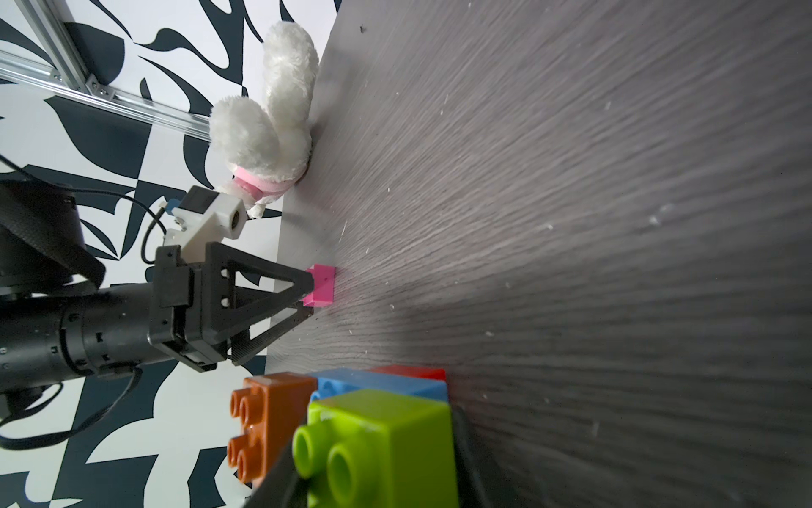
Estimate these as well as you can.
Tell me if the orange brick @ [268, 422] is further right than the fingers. No
